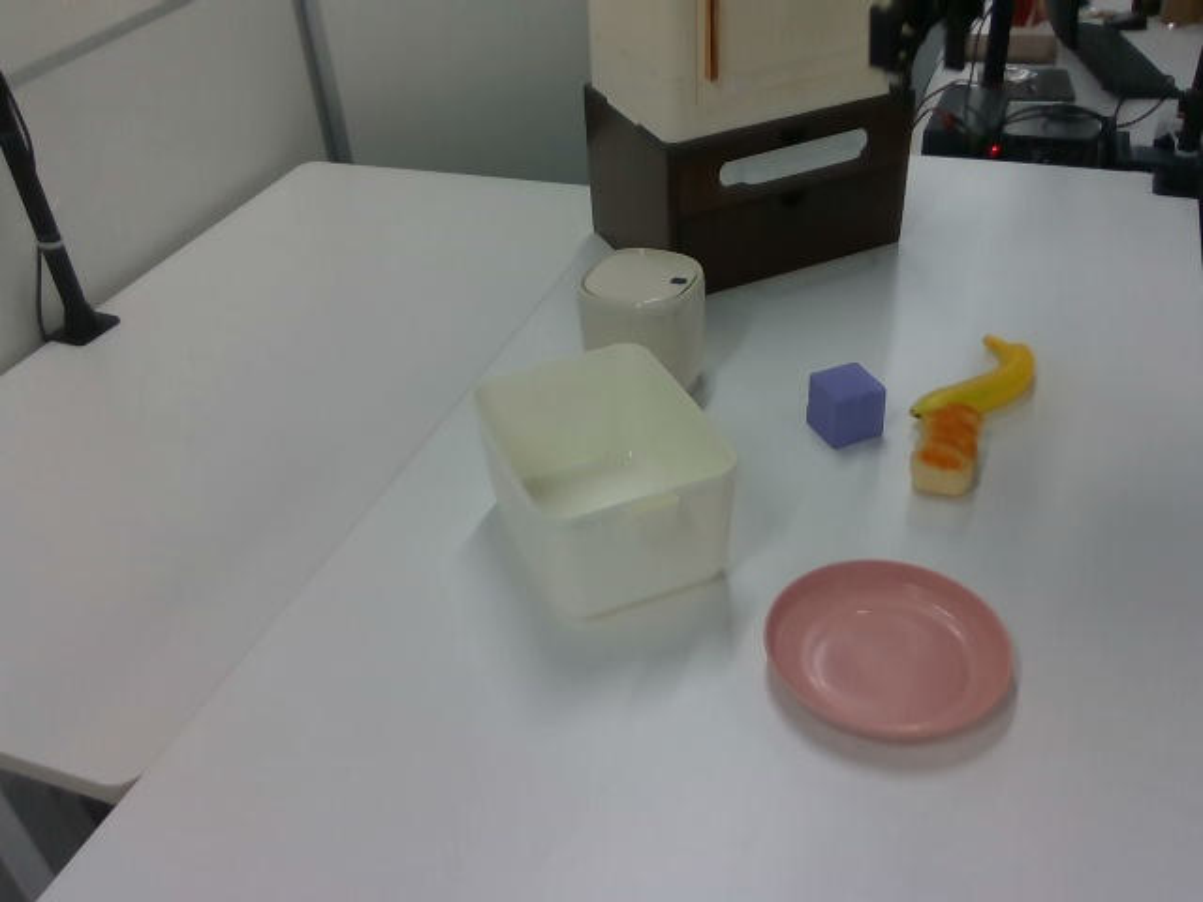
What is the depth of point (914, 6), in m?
1.05
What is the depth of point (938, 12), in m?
1.07
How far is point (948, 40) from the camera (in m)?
1.13
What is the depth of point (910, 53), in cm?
107.0
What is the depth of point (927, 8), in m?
1.05
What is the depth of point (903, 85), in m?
1.09
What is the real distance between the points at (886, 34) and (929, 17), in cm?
4.9
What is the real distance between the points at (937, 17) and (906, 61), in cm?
5.1
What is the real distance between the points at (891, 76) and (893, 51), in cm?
3.9
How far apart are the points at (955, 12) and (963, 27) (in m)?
0.03
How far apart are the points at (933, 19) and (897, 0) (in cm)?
4.9
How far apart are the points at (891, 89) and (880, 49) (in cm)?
4.3
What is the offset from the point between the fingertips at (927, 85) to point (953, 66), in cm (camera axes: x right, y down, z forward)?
3.0, -2.2, 1.2
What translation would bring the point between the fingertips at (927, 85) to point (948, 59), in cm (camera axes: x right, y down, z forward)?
2.4, -3.0, 1.2
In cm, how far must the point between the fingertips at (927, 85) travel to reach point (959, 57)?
4.2
